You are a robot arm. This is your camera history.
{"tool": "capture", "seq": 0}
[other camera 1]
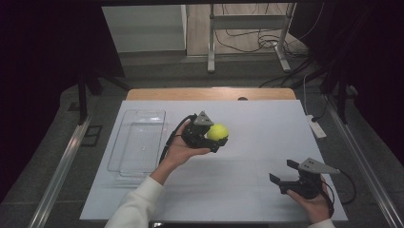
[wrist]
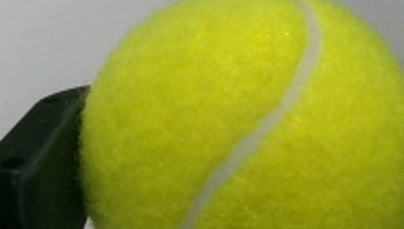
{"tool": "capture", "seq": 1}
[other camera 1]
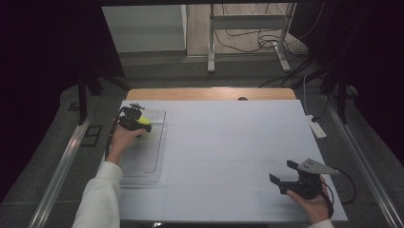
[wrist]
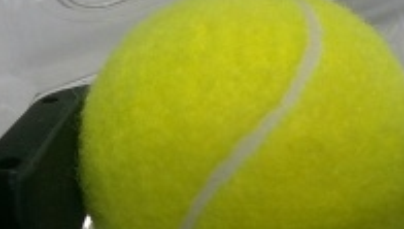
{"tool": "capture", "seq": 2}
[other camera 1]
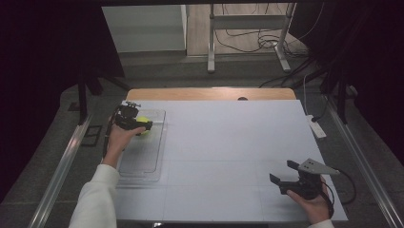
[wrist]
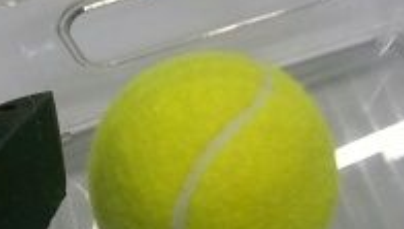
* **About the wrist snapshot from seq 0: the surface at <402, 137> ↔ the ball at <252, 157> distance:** 29 mm
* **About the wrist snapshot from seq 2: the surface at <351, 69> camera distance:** 167 mm
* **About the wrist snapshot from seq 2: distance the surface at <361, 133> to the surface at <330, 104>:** 15 mm
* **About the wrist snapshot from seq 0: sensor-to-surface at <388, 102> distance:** 80 mm
